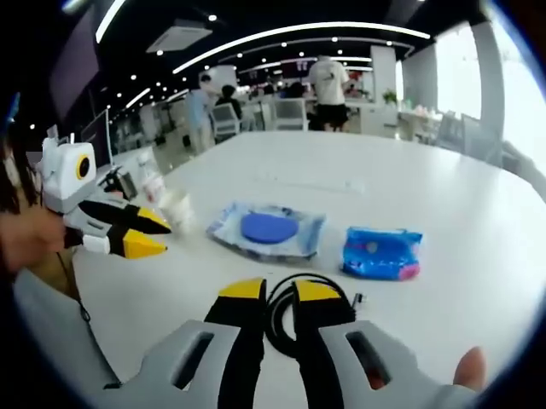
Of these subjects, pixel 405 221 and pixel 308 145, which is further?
pixel 308 145

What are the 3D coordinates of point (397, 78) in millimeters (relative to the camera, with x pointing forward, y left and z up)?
(3419, -3479, 3518)

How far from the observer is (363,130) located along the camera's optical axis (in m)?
2.548

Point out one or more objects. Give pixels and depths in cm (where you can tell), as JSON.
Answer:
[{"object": "cup", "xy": [176, 209], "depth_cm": 30.3}, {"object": "bag", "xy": [268, 230], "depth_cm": 31.5}, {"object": "packet", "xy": [378, 252], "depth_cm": 23.7}, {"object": "cable", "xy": [286, 328]}]

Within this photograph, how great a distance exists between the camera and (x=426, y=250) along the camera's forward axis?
0.226 meters

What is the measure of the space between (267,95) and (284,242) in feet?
11.817

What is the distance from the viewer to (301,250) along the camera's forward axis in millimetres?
262

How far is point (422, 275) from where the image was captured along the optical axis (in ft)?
0.631

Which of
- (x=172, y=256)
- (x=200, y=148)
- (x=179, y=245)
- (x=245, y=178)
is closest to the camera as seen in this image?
(x=172, y=256)

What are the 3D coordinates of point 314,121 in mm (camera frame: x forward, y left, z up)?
(2361, -532, 1132)

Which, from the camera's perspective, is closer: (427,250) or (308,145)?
(427,250)

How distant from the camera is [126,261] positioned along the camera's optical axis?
28.2 cm

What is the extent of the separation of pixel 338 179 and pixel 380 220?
0.601 ft

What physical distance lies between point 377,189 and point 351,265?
0.840ft

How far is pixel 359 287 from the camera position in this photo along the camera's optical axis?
0.210 metres

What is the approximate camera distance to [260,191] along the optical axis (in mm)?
458

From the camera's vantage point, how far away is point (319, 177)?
485 millimetres

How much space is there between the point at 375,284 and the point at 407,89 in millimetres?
5882
